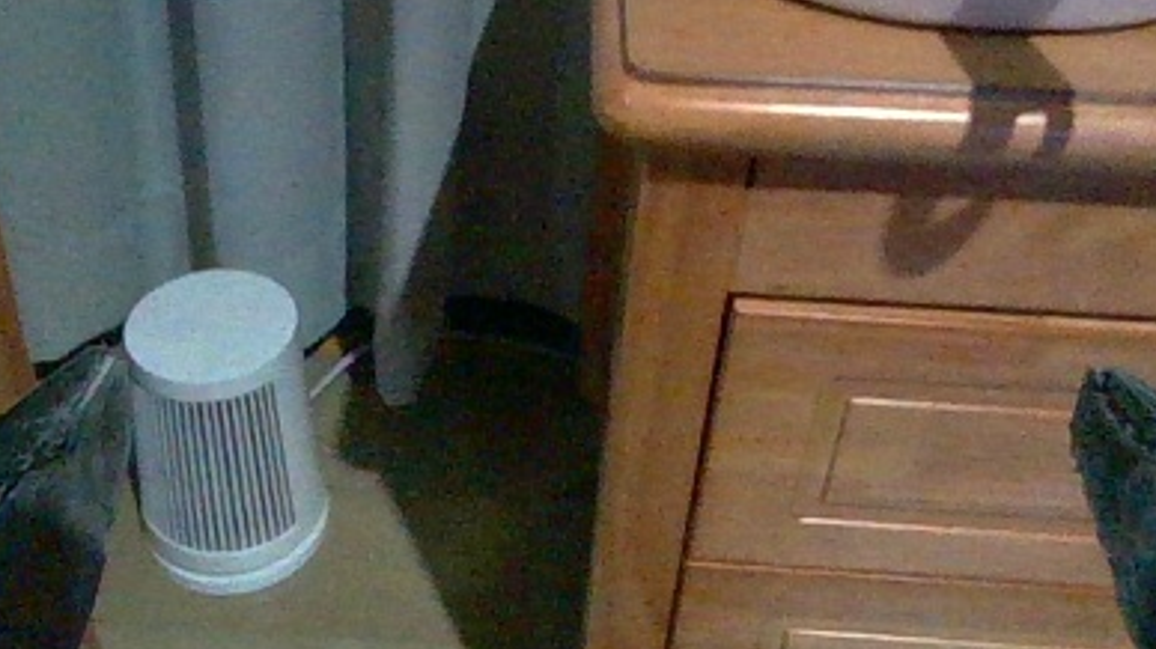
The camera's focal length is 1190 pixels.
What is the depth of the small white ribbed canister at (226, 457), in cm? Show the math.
Actual size ~ 21.8 cm
Endpoints: (196, 276), (248, 590)
Size in pixels = sqrt((248 - 196)**2 + (590 - 276)**2) = 318 px
Depth = focal length * actual size / size in pixels = 1190 * 21.8 / 318 = 81.6 cm
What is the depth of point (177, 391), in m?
0.725
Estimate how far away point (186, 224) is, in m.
0.926
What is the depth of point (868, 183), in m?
0.403
